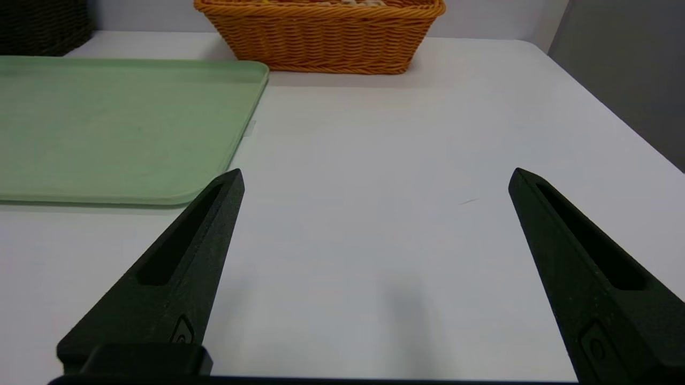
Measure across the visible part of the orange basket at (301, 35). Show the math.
Physical size: about 24.2 cm
Edges: (222, 37), (424, 37)
Apparent size = 424 - 222 = 202 px
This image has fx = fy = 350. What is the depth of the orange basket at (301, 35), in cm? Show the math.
Distance = focal length * physical size / apparent size = 350 * 24.2 / 202 = 41.9 cm
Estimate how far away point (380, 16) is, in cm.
37.9
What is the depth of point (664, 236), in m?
0.247
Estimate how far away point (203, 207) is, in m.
0.096
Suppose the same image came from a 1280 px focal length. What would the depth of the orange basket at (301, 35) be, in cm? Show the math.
Distance = focal length * physical size / apparent size = 1280 * 24.2 / 202 = 153.3 cm
